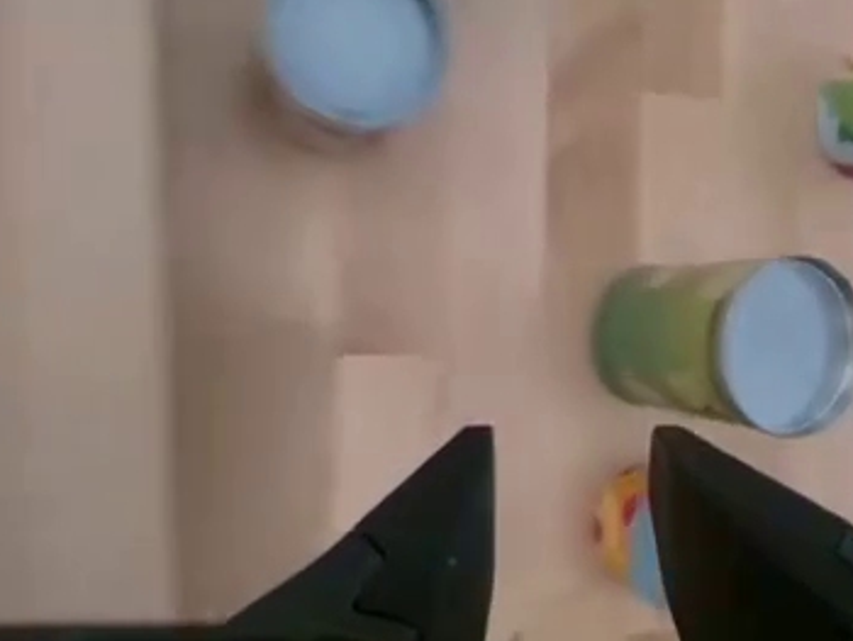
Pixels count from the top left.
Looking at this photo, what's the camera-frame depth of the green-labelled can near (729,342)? 27.6 cm
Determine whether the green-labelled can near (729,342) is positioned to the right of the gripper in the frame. yes
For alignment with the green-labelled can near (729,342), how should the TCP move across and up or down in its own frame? right 7.1 cm / down 4.1 cm
